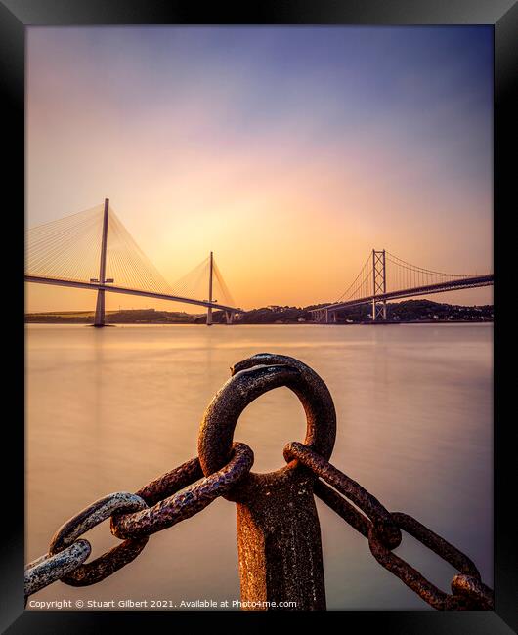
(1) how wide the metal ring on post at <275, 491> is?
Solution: roughly 11.3 centimetres
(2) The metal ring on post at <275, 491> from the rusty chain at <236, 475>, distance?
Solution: roughly 6.3 centimetres
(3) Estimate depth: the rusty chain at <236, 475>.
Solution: roughly 47.4 centimetres
